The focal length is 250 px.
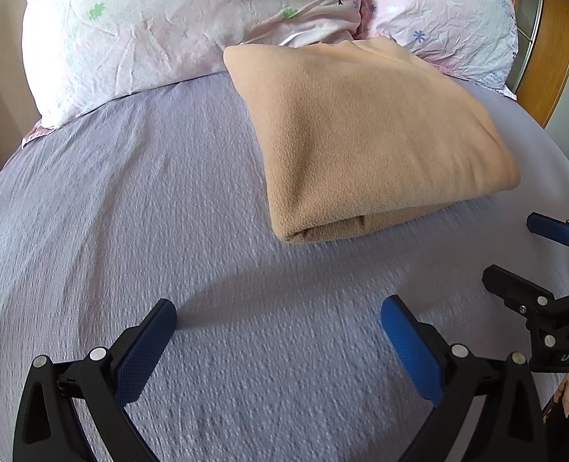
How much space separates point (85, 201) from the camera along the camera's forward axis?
149 millimetres

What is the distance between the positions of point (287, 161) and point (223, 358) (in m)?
0.092

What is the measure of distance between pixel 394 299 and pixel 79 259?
0.187 metres

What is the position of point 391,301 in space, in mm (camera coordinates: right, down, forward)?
(47, 31, 98)

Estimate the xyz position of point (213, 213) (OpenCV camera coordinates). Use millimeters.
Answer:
(-41, -10, 141)

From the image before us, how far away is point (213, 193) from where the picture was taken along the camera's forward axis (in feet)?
0.492

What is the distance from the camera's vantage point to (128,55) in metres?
0.189

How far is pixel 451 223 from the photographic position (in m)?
0.138

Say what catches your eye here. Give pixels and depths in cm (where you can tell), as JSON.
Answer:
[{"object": "tan cloth", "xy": [368, 130]}, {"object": "bed", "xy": [160, 210], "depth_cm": 14.2}, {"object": "pillows", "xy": [140, 30]}]

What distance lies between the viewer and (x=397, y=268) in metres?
0.122

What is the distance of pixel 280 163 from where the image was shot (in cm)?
10.8

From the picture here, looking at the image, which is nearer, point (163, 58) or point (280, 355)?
point (280, 355)

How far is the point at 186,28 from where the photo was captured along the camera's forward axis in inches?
7.52

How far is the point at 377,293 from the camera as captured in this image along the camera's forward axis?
11.5 cm

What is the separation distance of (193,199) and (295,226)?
77 millimetres

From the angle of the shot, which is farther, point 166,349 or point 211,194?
point 211,194

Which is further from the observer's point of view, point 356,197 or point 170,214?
point 170,214

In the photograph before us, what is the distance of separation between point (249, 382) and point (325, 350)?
0.036 metres
